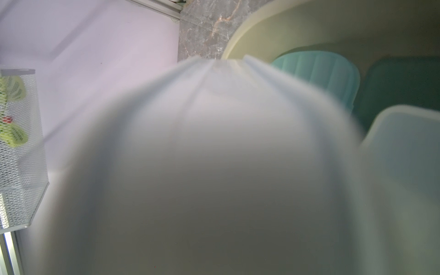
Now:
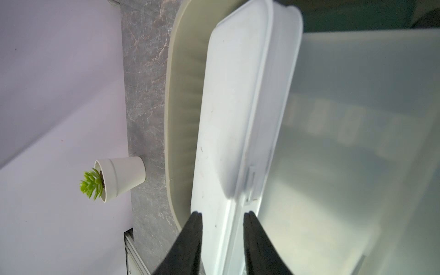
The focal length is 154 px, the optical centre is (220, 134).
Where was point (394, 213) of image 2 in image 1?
out of view
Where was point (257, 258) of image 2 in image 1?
on the gripper
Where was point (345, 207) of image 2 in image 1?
out of view
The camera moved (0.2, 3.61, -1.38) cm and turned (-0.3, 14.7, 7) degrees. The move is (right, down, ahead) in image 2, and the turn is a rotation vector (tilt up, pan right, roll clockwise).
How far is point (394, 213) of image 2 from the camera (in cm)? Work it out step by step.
Same point in image 1: out of view, so can't triangulate
Depth: about 10.7 cm
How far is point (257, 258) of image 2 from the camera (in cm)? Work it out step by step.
Same point in image 1: it moves with the camera, so can't triangulate
Depth: about 6.3 cm
